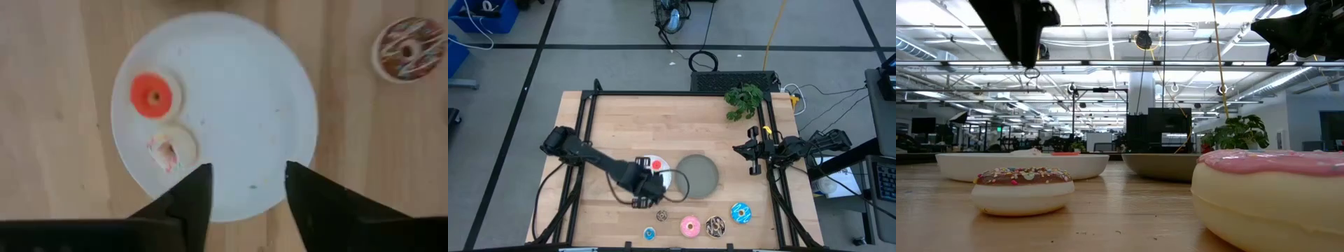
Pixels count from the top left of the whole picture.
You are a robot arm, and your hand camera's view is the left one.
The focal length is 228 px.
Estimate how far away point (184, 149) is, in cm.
22.9
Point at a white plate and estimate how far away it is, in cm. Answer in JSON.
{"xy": [280, 105], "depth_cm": 20.8}
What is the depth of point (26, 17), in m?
0.245
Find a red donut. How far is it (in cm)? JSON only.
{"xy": [152, 94], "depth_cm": 21.7}
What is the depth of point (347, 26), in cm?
19.6
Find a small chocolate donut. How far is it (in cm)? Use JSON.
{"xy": [408, 47], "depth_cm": 17.7}
